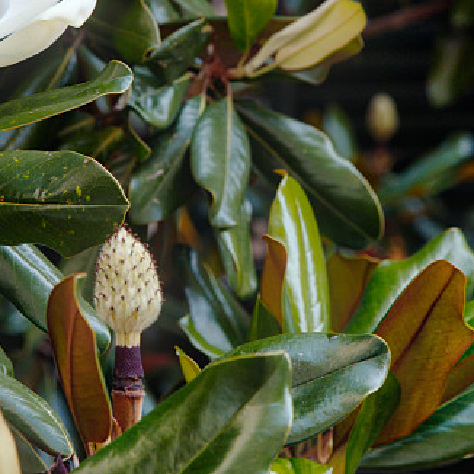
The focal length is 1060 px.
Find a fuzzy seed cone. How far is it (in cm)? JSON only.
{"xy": [127, 287], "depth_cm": 54.7}
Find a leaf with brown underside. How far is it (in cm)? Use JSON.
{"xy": [425, 343], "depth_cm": 61.1}
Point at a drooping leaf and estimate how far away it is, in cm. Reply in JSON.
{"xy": [197, 438], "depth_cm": 45.9}
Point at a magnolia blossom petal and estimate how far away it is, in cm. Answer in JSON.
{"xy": [26, 37], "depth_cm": 54.3}
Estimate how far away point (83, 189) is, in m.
0.533
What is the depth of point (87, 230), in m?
0.537
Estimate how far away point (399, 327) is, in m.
0.613
